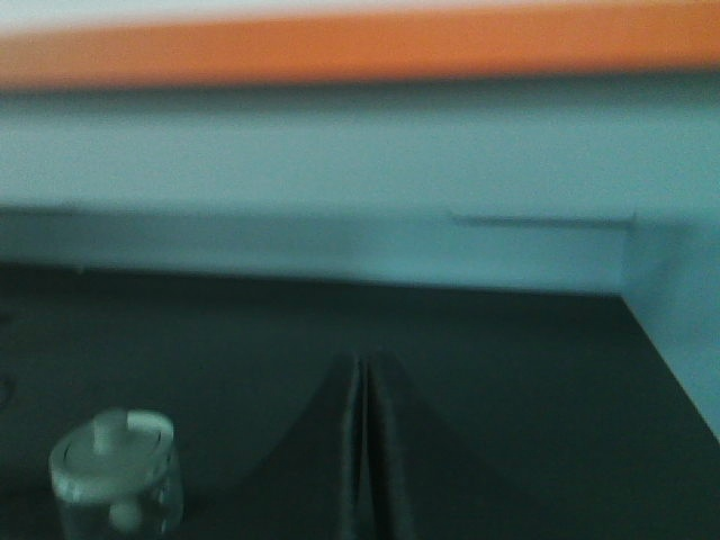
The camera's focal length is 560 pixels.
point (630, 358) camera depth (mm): 668
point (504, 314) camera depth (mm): 814
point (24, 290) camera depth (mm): 985
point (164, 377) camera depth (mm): 657
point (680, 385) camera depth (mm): 603
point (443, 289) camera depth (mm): 925
